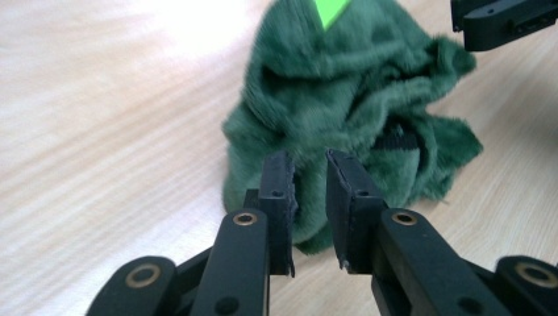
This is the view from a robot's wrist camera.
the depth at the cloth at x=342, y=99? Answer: 5.9 in
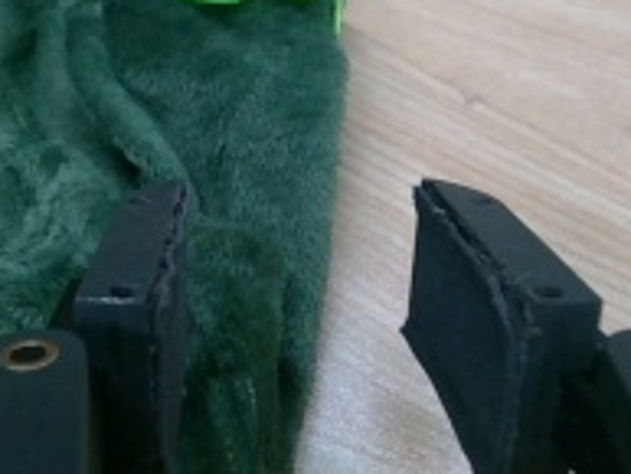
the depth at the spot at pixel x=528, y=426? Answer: 3.1 in
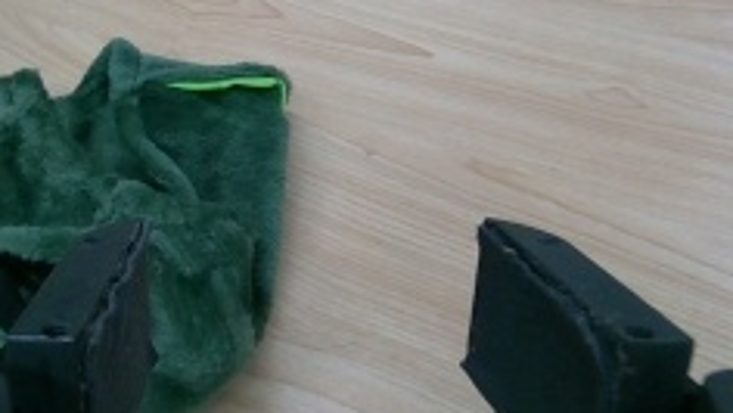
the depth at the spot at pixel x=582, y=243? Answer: 9.2 in
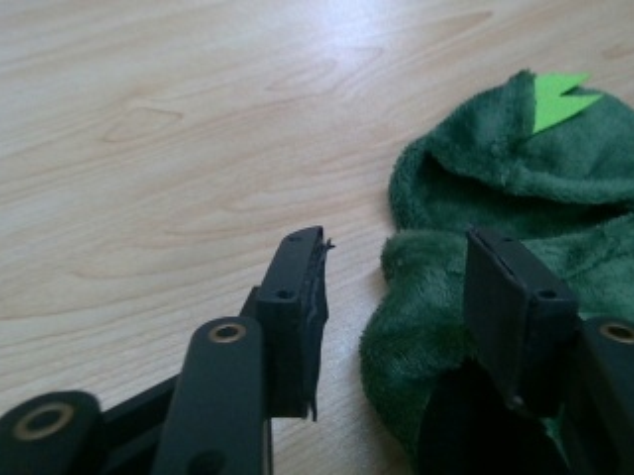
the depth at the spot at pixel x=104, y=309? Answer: 5.7 in
